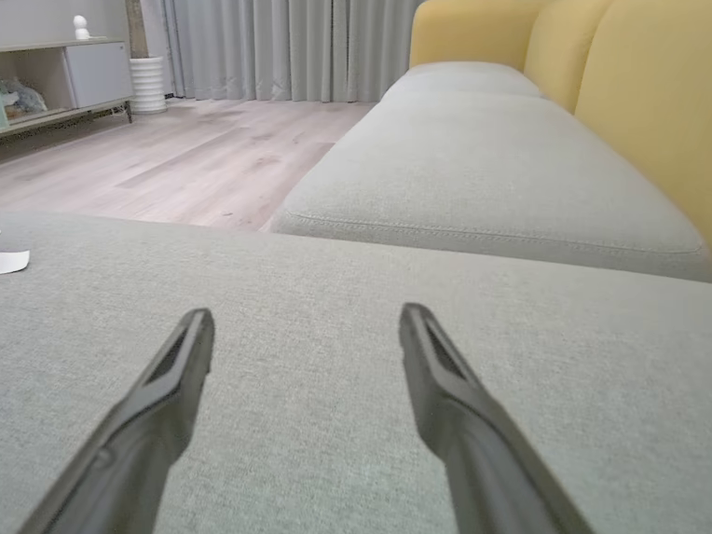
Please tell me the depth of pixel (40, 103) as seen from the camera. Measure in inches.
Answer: 93.3 in
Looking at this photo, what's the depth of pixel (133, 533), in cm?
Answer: 6.3 cm
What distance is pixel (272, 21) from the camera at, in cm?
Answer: 357.0 cm
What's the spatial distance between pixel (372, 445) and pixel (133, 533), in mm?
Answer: 166 mm
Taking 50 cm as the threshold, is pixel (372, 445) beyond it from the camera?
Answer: no
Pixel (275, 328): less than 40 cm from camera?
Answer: yes
